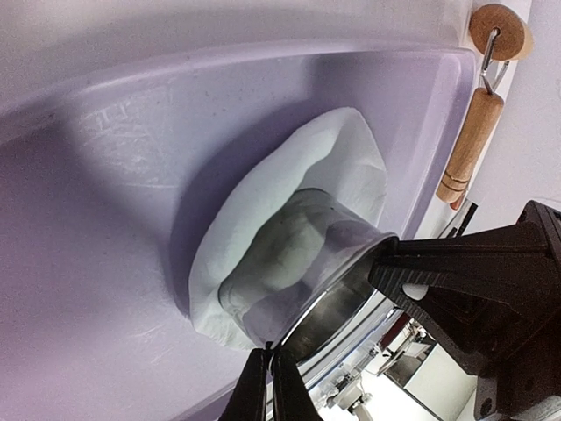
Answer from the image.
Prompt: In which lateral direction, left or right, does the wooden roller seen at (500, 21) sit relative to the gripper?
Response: right

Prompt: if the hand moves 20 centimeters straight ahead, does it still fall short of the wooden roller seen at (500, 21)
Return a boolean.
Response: false

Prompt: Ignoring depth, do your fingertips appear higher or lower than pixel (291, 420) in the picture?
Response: higher

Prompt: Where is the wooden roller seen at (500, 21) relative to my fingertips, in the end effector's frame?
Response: right: 14.5 centimeters, up: 13.9 centimeters and forward: 10.4 centimeters

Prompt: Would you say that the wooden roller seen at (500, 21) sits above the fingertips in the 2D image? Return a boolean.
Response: true

